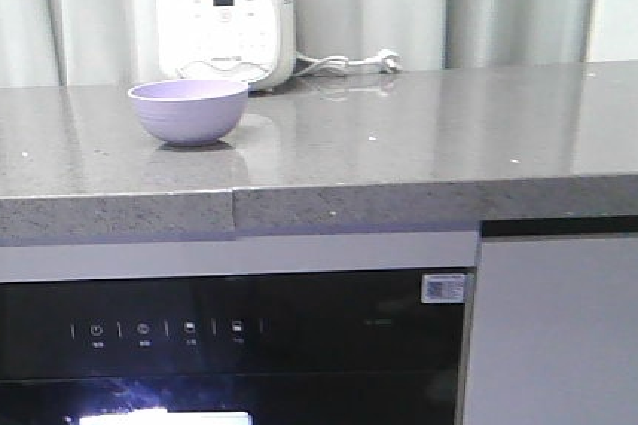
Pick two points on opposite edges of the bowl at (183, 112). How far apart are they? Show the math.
Physical span ≈ 11.5 cm
Opposite edges: (136, 112), (243, 112)
Span in pixels = 243 - 136 = 107 px
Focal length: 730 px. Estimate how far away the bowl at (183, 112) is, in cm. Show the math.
Distance = focal length × physical span / span in pixels = 730 × 11.5 / 107 = 78.5 cm
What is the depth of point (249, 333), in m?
0.738
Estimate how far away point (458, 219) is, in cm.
67.2
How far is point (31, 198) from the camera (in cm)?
67.2
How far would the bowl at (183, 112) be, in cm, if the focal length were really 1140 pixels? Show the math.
Distance = focal length × physical span / span in pixels = 1140 × 11.5 / 107 = 122.5 cm
